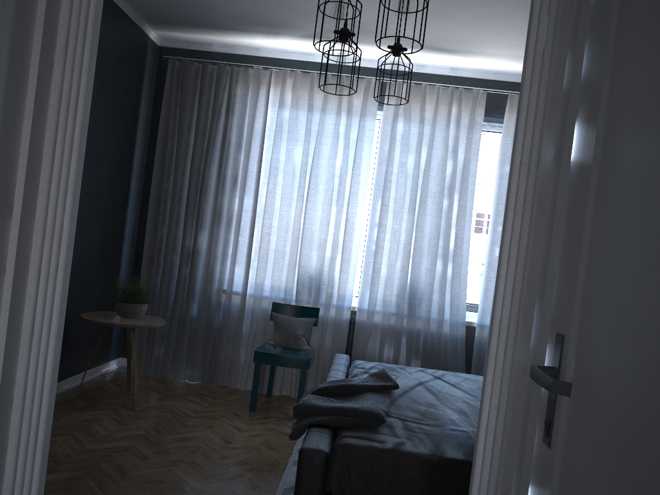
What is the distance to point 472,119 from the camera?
15.6ft

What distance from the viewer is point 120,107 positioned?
182 inches

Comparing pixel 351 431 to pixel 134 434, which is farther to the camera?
pixel 134 434

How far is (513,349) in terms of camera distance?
120 cm

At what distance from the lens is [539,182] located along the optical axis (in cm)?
119

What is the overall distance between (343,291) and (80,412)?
2.18 m

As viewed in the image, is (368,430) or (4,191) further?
(368,430)

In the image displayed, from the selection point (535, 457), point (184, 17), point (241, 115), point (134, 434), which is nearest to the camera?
point (535, 457)

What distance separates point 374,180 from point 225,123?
138cm

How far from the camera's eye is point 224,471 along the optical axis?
3151mm

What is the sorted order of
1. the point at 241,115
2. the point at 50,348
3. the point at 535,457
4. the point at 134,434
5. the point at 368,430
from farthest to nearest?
the point at 241,115 > the point at 134,434 > the point at 368,430 > the point at 50,348 > the point at 535,457

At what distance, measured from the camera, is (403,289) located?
15.7ft

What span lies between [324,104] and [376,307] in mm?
1771

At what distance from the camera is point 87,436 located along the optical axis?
342cm

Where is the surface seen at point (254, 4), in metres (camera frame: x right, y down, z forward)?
(-0.55, -1.84, 4.18)

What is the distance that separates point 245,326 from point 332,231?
1110 millimetres

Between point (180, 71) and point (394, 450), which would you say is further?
point (180, 71)

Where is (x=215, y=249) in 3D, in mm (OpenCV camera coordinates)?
(-997, -66, 4983)

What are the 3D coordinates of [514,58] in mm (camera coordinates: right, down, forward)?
(1482, -1592, 4602)

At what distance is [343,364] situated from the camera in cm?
369

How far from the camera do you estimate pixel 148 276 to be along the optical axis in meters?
4.99

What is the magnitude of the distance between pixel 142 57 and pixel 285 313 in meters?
2.52

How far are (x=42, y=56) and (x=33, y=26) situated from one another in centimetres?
6
